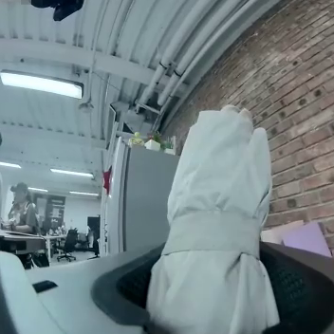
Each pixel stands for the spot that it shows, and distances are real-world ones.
I want to know how far the spot at pixel x=123, y=247 is from the spot at pixel x=168, y=111.

~207.4 centimetres

I want to know how far the spot at pixel x=161, y=167 is from the spot at pixel x=288, y=104.

~72.5 centimetres

I want to know how far the spot at pixel x=226, y=46 is from the spot at pixel x=168, y=134.

~132.7 centimetres

Say the depth of the spot at pixel x=168, y=111.

~224.6 centimetres

ok so the spot at pixel x=124, y=134 and the spot at pixel x=288, y=104, which one is further away from the camera in this shot

The spot at pixel x=124, y=134

How far is the spot at pixel x=123, y=247 from me, looking through this camera?

~56.3 centimetres

Okay, the spot at pixel x=168, y=134 versus the spot at pixel x=226, y=46: which one's closer to the camera?

The spot at pixel x=226, y=46

How far away from the viewer does the spot at pixel x=161, y=167 sit?

~77.3 centimetres

